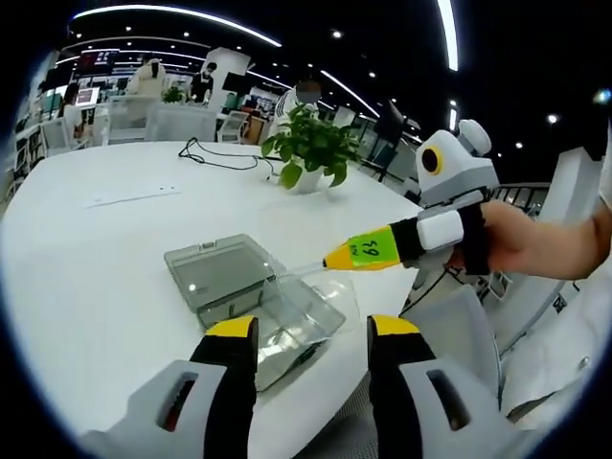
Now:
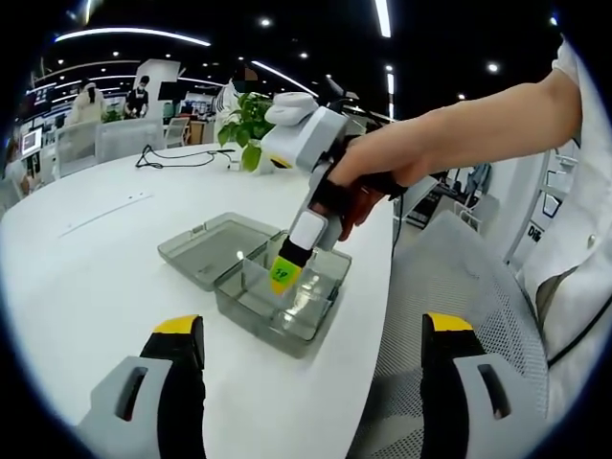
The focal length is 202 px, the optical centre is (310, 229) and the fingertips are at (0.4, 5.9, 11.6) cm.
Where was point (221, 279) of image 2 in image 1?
[211, 304]
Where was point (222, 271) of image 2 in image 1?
[217, 297]
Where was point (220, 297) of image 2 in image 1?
[200, 322]
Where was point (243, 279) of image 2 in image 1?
[231, 310]
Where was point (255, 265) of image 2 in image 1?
[247, 300]
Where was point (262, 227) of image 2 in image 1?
[269, 260]
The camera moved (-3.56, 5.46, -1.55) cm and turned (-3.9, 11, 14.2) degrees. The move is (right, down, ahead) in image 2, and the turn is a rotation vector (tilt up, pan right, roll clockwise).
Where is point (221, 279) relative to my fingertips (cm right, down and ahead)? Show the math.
Same point in image 1: (211, 304)
Lens distortion: too large to triangulate
Depth by eye ≈ 19.9 cm
Right of the camera ≈ -9.7 cm
Down from the camera ≈ 5.5 cm
Offset = (right, down, depth) - fingertips = (-9.7, 5.5, 19.9) - (0.4, 5.9, 11.6) = (-10.1, -0.4, 8.3) cm
Between the fingers? no
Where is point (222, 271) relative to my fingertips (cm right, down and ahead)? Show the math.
Same point in image 1: (217, 297)
Lens distortion: too large to triangulate
Depth by eye ≈ 22.3 cm
Right of the camera ≈ -10.6 cm
Down from the camera ≈ 5.1 cm
Offset = (right, down, depth) - fingertips = (-10.6, 5.1, 22.3) - (0.4, 5.9, 11.6) = (-11.0, -0.8, 10.7) cm
Between the fingers? no
